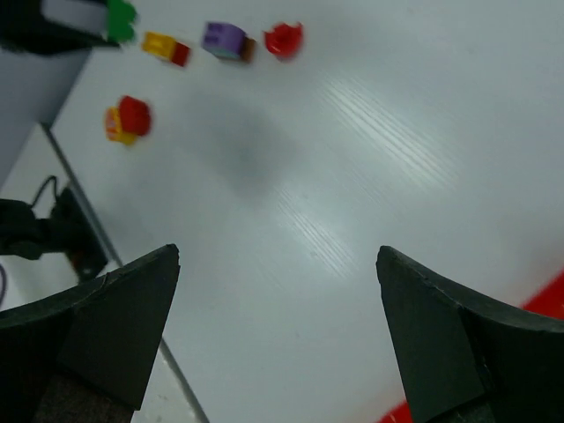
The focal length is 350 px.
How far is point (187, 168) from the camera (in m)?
0.527
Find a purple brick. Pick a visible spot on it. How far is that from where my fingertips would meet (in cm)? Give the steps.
Where the fingertips would meet: at (276, 252), depth: about 14.9 cm
Purple brick: at (224, 39), depth: about 44.7 cm
Ahead = object depth - fingertip depth = 44.7 - 14.9 = 29.8 cm
Right of the fingertips: about -7.9 cm
Down from the fingertips: about -24.0 cm
Straight-line distance = sqrt(ahead^2 + right^2 + down^2) = sqrt(29.8^2 + (-7.9)^2 + (-24.0)^2) = 39.1 cm
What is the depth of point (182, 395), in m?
0.497
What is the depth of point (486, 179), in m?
0.330
